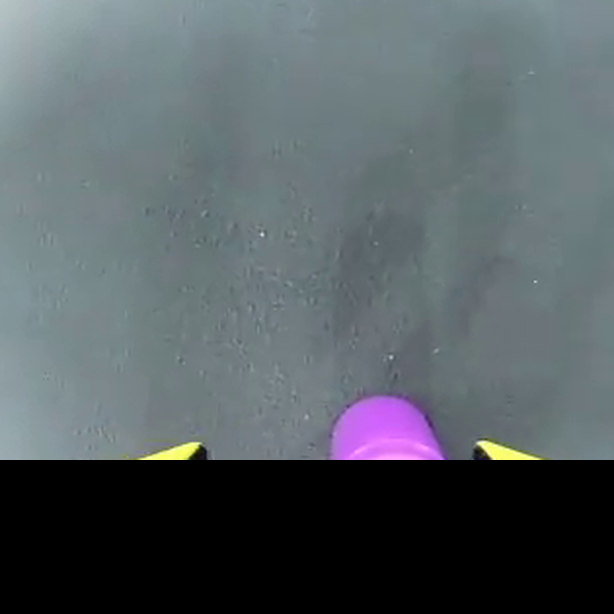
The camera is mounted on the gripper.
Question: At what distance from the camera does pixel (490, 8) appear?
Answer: About 15.4 cm.

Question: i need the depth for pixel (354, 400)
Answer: 13.2 cm or so.

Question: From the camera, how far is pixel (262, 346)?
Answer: Close to 14.0 cm.

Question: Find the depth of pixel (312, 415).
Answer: 13.3 cm, roughly.

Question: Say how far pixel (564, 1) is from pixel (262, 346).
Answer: The distance is about 20.9 cm.

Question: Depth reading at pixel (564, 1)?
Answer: Estimated at 15.0 cm.

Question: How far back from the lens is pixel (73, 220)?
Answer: 16.2 cm.

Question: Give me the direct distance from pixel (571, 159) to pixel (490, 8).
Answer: Roughly 7.8 cm.

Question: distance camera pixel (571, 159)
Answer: Roughly 13.6 cm from the viewpoint.

